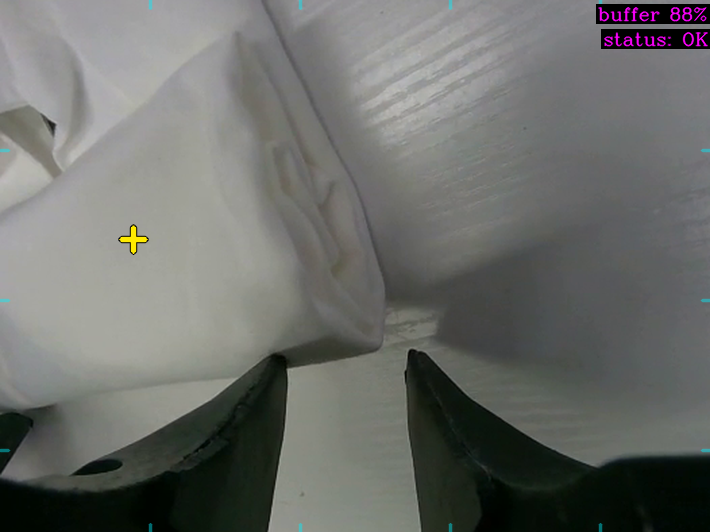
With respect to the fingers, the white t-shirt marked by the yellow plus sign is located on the left.
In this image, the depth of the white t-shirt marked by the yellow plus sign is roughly 15.3 centimeters.
